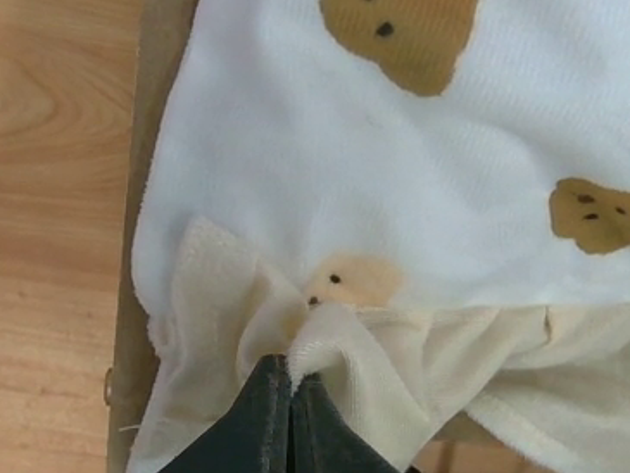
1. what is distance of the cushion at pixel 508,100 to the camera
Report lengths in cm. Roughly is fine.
Approximately 15 centimeters.
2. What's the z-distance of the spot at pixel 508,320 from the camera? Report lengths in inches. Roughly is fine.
Approximately 8 inches.
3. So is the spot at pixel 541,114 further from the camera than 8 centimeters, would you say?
Yes.
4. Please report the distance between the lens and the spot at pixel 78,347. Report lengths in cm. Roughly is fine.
Approximately 30 centimeters.
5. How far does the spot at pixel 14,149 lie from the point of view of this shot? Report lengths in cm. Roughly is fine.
Approximately 30 centimeters.
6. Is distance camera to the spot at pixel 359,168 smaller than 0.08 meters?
No.
